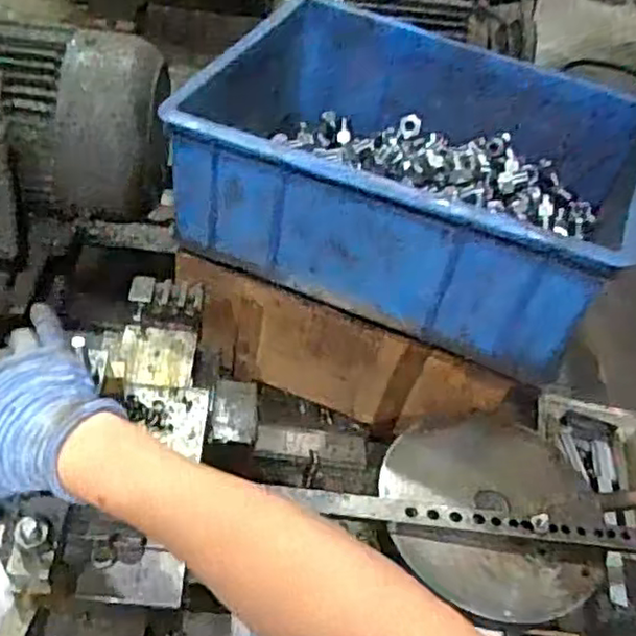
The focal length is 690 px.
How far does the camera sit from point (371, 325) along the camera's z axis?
0.674 meters

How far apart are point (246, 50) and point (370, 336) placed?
0.973 feet

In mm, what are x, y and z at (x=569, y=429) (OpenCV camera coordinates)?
(282, 131, 808)

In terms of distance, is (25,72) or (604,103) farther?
(604,103)

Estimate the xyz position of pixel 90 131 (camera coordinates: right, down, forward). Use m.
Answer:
(-0.225, -0.181, 0.674)

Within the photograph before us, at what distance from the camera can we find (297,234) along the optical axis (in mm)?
633

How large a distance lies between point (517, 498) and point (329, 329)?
23.8 centimetres

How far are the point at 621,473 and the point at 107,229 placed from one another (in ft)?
2.350

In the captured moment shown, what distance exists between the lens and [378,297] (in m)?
0.638

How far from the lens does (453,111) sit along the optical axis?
791 mm

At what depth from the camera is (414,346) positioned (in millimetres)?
672

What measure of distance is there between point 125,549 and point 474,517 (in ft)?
0.920

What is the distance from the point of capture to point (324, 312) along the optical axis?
68.6cm

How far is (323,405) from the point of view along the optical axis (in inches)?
30.50

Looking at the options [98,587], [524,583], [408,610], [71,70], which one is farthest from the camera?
[71,70]

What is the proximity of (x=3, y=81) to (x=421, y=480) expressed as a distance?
1.781 feet

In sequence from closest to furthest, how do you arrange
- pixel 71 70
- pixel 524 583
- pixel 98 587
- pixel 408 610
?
1. pixel 408 610
2. pixel 98 587
3. pixel 524 583
4. pixel 71 70

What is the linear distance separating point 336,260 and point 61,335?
266mm

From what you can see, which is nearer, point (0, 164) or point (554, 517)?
point (554, 517)

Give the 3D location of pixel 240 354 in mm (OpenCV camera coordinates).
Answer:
(-89, 43, 764)

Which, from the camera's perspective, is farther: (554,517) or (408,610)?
(554,517)

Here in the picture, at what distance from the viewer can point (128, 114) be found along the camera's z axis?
26.82 inches

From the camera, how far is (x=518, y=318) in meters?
0.602
